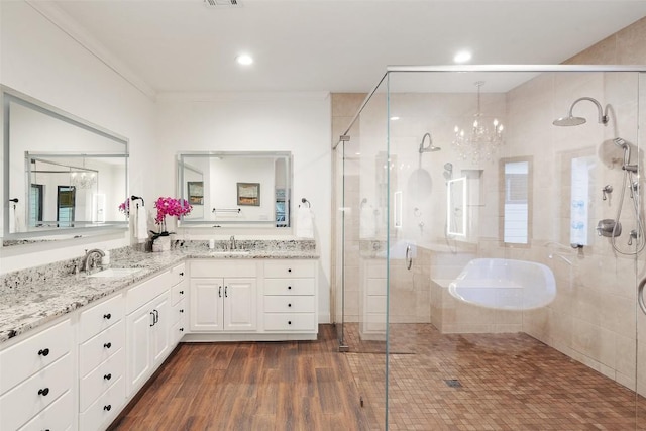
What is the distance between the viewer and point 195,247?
11.9 ft

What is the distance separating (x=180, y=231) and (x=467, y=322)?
119 inches

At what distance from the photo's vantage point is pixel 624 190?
194 centimetres

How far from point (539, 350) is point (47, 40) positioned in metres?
3.51

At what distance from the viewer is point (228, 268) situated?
10.4 ft

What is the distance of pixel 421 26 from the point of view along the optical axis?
2314mm

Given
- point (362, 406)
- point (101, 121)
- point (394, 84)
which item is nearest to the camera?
point (394, 84)

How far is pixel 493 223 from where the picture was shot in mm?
1963

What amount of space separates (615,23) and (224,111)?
3404 millimetres

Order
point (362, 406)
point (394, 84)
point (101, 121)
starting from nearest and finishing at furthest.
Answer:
point (394, 84) → point (362, 406) → point (101, 121)

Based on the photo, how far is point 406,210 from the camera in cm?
194

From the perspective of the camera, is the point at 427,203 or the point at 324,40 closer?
the point at 427,203

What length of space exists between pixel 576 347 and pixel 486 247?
30.4 inches

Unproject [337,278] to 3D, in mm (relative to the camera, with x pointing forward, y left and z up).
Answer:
(3637, -161, -690)

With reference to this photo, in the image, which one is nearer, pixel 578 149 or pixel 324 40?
pixel 578 149

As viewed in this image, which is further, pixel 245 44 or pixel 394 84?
pixel 245 44

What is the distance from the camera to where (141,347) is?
2238 mm

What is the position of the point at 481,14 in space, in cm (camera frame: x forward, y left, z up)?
(216, -104, 132)

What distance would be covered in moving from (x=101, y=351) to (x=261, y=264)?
155cm

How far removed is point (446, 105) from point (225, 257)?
2.32 m

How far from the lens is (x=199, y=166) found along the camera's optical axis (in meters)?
3.67

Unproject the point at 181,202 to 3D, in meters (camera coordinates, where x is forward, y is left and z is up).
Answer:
(3.64, 1.57, 0.14)

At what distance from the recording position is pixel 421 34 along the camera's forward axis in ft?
7.95
